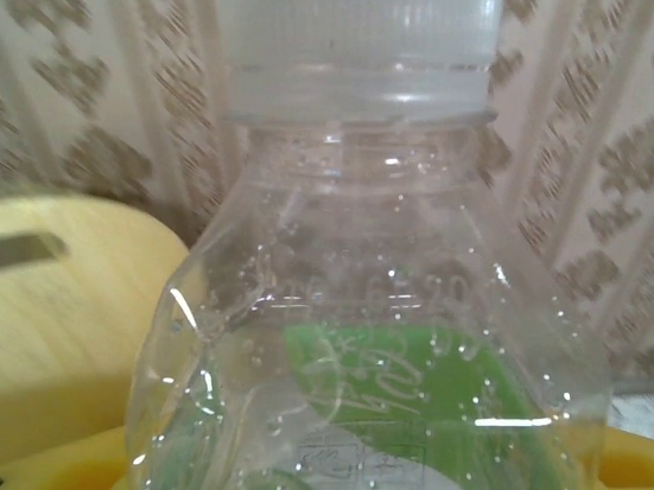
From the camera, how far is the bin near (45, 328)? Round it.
~38 centimetres

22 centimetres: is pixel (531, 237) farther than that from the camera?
yep

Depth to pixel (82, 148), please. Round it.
~36 centimetres

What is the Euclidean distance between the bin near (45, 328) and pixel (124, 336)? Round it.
~6 centimetres

